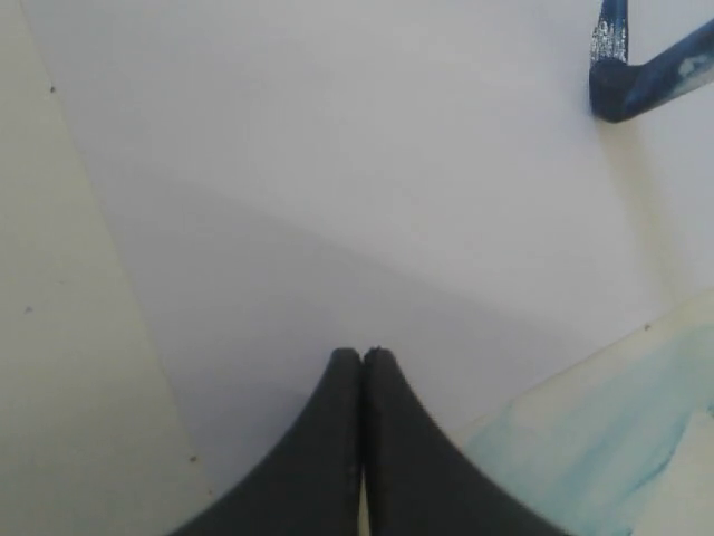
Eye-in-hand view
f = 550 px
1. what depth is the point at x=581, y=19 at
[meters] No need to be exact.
0.19 m.
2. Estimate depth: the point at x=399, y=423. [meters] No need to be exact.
0.09 m.
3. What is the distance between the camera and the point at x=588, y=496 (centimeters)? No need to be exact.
14 cm.
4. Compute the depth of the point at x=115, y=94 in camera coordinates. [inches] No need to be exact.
6 in.
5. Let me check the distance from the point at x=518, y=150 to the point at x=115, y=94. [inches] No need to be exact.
5 in.
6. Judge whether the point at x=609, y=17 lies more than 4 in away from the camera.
Yes.
